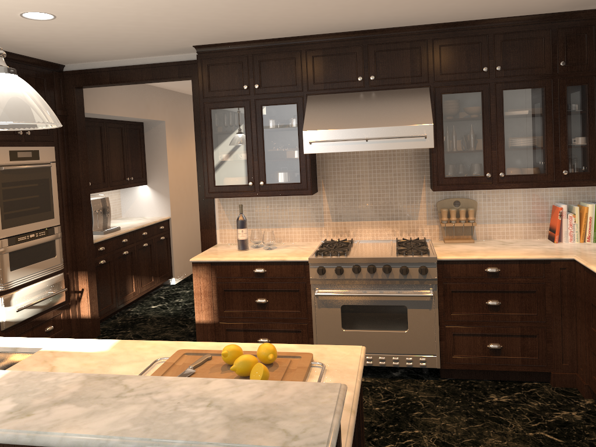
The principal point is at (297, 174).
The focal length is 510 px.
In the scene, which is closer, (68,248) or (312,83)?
(312,83)

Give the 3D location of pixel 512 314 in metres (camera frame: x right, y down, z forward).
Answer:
(1.49, 0.97, 3.56)

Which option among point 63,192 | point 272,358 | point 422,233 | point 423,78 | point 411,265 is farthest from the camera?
point 63,192

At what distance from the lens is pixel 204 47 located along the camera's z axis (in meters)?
4.17

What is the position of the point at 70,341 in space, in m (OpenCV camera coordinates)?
(-1.01, 0.74, 2.27)

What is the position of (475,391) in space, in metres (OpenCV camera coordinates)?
(1.21, 1.48, 3.51)

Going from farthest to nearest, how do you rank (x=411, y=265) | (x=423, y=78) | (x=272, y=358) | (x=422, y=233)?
1. (x=422, y=233)
2. (x=423, y=78)
3. (x=411, y=265)
4. (x=272, y=358)

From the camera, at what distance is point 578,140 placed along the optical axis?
3.70m

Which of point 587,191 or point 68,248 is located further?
point 68,248

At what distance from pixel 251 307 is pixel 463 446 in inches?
68.2

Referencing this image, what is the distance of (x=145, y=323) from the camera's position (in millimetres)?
5267

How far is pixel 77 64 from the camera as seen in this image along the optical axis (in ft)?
15.5

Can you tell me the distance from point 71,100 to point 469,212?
3.65 metres

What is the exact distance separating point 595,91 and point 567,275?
132cm

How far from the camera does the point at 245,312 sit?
3.92 m

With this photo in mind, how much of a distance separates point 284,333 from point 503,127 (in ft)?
7.33

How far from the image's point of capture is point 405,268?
360cm

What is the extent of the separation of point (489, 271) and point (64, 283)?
3.63 metres

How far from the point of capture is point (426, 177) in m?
4.20

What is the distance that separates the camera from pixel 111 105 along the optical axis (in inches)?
215

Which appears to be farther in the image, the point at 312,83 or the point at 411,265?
the point at 312,83

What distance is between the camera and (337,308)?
377 centimetres

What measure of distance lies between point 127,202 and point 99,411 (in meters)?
5.92
